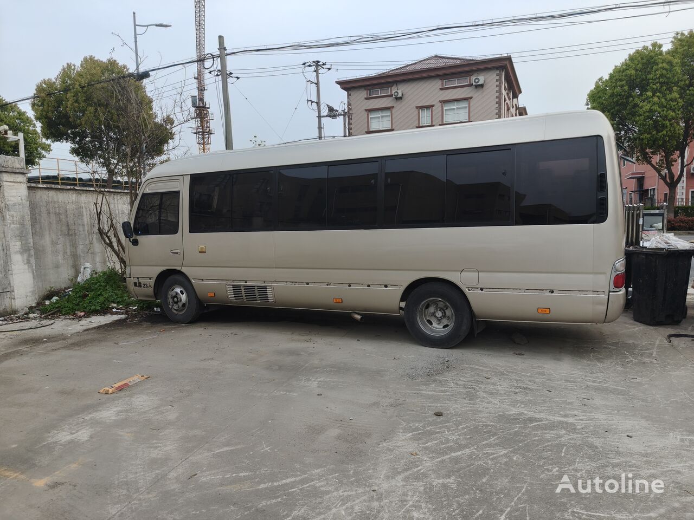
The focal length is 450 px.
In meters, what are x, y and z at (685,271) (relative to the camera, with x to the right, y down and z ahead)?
(5.41, 0.19, 7.25)

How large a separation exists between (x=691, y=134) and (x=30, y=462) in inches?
1457

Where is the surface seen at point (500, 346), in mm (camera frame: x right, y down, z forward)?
(2147, 1220, 6352)

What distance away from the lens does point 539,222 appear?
555cm

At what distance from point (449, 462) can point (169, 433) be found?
7.84ft

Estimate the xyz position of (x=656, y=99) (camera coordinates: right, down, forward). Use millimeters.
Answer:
(18632, -9667, 27250)

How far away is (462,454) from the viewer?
11.4ft

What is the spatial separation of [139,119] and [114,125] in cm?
745

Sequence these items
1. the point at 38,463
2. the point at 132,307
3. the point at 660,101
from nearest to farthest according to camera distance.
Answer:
the point at 38,463 < the point at 132,307 < the point at 660,101

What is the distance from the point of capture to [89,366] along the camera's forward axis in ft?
19.5

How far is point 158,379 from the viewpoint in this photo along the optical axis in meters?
5.38

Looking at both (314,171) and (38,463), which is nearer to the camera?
(38,463)

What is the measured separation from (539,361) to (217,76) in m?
14.0

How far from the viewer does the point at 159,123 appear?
1164cm

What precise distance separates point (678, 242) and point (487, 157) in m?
4.10

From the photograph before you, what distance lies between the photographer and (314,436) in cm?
384

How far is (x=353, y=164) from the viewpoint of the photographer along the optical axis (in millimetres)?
6652

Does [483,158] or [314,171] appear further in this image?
[314,171]

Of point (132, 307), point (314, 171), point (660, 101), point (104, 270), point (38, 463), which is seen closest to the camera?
point (38, 463)

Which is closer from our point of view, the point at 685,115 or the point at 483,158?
the point at 483,158

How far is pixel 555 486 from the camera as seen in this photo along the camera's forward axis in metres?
3.03

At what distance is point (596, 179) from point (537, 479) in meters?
3.66

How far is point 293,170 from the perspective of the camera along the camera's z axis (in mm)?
7125
